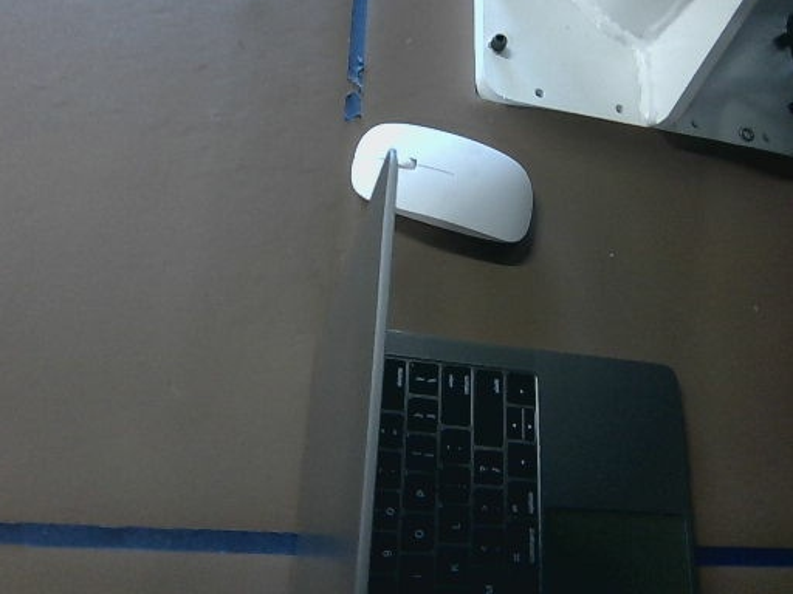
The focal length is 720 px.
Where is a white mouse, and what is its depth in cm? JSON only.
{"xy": [462, 184], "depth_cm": 39.4}
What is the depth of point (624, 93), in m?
0.466
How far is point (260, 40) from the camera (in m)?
0.407
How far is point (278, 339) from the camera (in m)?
0.354
